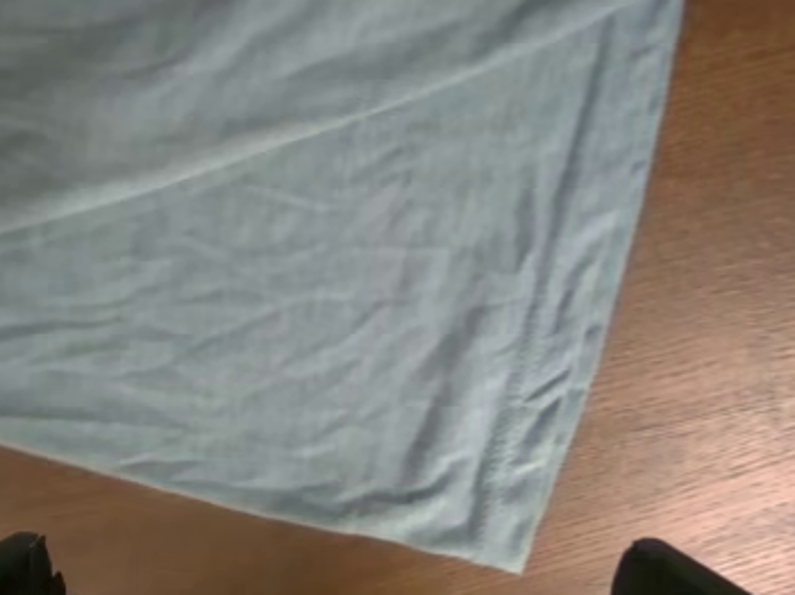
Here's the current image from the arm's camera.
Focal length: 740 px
With respect to the gripper tips, the lateral displacement of the light garment seen at (135, 185) is 72mm to the left.
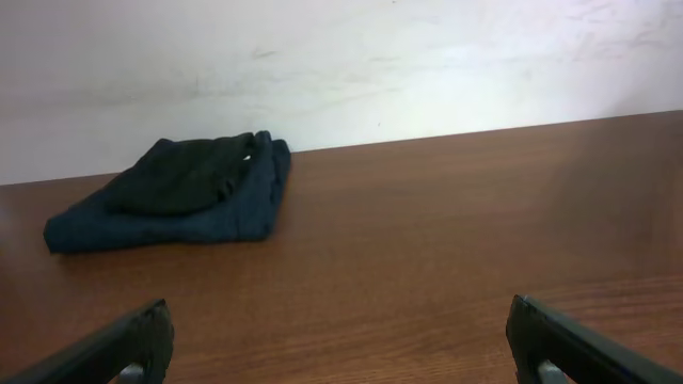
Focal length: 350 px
With respect to the gripper tips, the lateral displacement of the navy garment seen at (83, 229) is 298mm to the left.
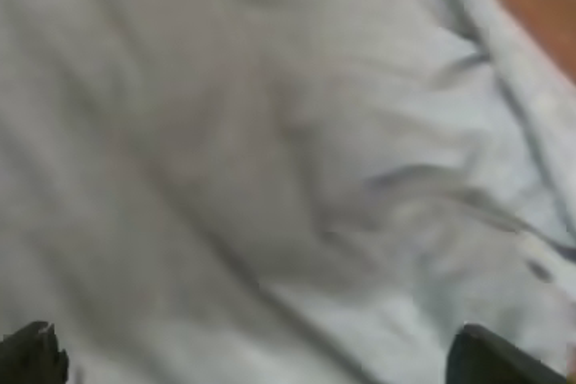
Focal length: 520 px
With respect to the gripper tips, the lateral displacement of the light garment seen at (165, 112) is 26mm to the left.
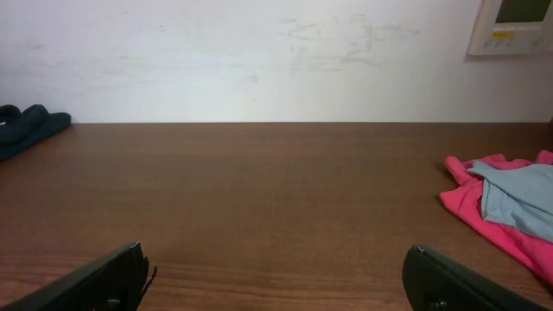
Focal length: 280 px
With respect to the gripper tips, the lateral displacement of the teal cloth seen at (517, 197) is 300mm to the right.
